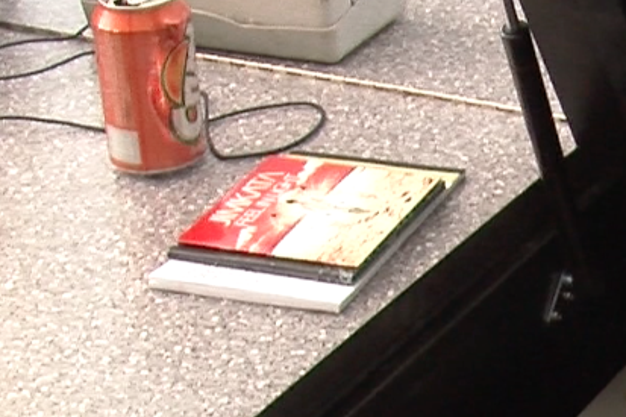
the red book distance to camera:
1.68 m
more distant of the spot at x=464, y=70 / the spot at x=440, y=369:
the spot at x=464, y=70
distance between the red soda can at pixel x=149, y=78 and the red book at pixel x=314, y=216:
0.15 m
true distance the spot at x=440, y=369 to the spot at x=455, y=361:
0.02 m
the red soda can depth:
1.72 m
depth of the spot at x=579, y=37:
1.66 m
depth of the spot at x=455, y=361:
1.69 m
